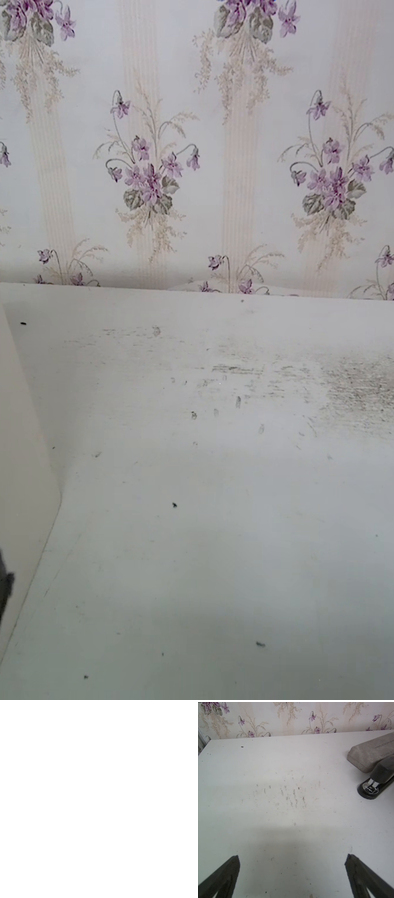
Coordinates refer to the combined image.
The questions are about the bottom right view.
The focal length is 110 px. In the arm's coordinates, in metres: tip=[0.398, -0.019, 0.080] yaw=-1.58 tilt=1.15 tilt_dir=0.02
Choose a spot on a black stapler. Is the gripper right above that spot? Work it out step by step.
Black stapler: at (384, 775)
Going straight down, the gripper lands at: (296, 873)
Gap right in the picture ≈ 0.144 m
Gap up in the picture ≈ 0.117 m
Picture right, in the arm's axes = (cos(yaw), sin(yaw)) = (cos(-1.58), sin(-1.58)) = (-0.009, -1.000)
Picture up, in the arm's axes = (-sin(yaw), cos(yaw)) = (1.000, -0.009)
Move = gap right × picture right + gap up × picture up = 0.144 × (-0.009, -1.000) + 0.117 × (1.000, -0.009) = (0.116, -0.145) m
Target = tip + move = (0.398, -0.019) + (0.116, -0.145) = (0.514, -0.164) m
Length of the move = √(0.116² + (-0.145)²) = 0.186 m
Lined up (within 0.02 m)? 0.186 ≥ 0.02, so no
